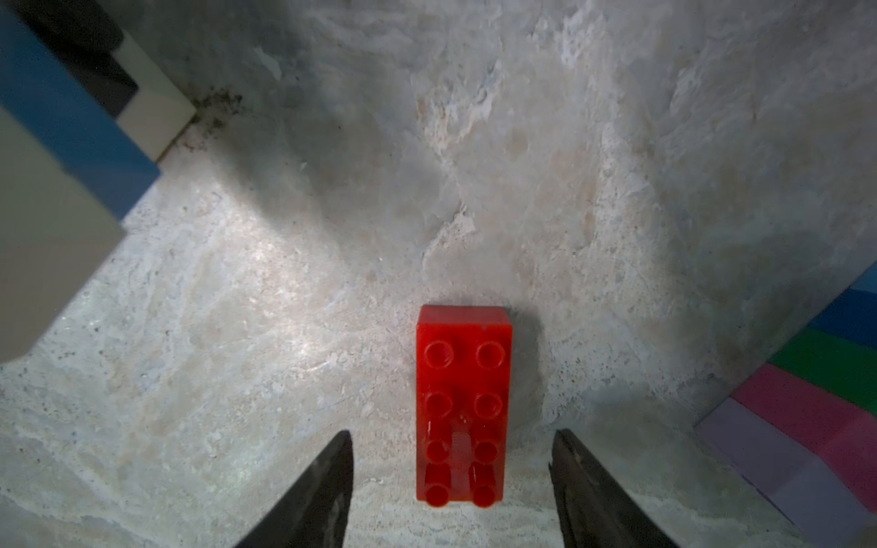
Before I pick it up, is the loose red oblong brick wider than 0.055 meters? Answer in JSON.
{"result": false}
